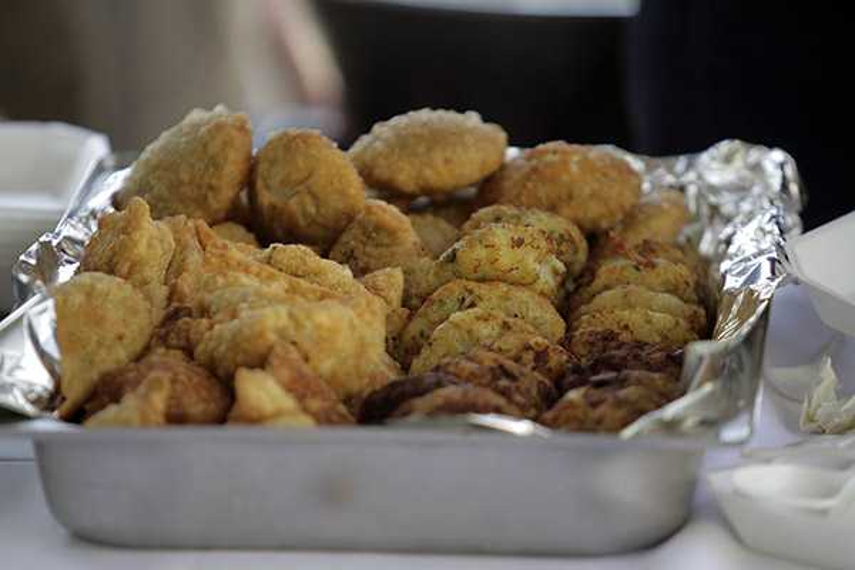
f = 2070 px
What depth does the camera see the fried food pile at? Report lengths in centimeters. No need to be exact.
Answer:
96 cm
Estimate, in the real 3D scene, the distance from pixel column 801, row 366 to pixel column 663, row 359. Report lengths in centimeters. No need to be exact.
Answer:
13 cm
How much deeper does pixel column 801, row 366 sit in the image than pixel column 114, row 462? Report lengths in centimeters. No need to be exact.
Answer:
18 cm
Pixel column 716, row 403 — depth? Report lengths in centimeters. No need to be exact.
Answer:
81 cm
What depth does the camera see pixel column 663, row 359 at? Report lengths in centimeters. No need to be exact.
Answer:
88 cm
how far is pixel column 716, row 403 from the fried food pile at pixel column 378, row 284 in real life
Report lengths in centimeters. No need to be exact.
Answer:
21 cm
